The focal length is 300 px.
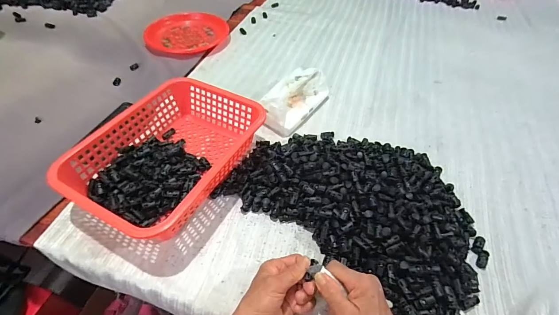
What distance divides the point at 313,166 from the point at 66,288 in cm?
83.2

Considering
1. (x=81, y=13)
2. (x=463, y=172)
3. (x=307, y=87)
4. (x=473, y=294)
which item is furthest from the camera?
(x=81, y=13)

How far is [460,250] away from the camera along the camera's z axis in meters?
0.421

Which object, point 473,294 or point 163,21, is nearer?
point 473,294

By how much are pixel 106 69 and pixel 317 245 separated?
0.636m

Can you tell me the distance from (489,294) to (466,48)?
0.675 meters

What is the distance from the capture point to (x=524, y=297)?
410 millimetres

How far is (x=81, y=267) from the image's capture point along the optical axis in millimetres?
425

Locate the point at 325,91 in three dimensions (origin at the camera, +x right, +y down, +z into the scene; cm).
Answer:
(10.1, -14.5, 67.3)

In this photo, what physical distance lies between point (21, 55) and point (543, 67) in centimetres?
130.5

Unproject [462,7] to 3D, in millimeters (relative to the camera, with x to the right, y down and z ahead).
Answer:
(609, -497, 1013)

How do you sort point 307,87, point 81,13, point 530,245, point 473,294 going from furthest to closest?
point 81,13 > point 307,87 > point 530,245 > point 473,294

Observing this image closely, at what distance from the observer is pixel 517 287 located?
1.389 ft

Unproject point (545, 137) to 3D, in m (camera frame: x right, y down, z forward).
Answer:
(0.531, -0.040, 0.607)

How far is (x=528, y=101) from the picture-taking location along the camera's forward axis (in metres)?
0.692

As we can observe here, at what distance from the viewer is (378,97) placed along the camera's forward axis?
26.90 inches

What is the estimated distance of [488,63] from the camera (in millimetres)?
792

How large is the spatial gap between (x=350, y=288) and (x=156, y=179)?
0.336 m

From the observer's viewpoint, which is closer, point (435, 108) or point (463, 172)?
point (463, 172)

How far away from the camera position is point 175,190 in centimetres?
48.5

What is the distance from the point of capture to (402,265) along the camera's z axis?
0.401 metres

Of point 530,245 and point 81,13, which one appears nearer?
point 530,245

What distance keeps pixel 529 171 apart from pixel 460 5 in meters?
0.735
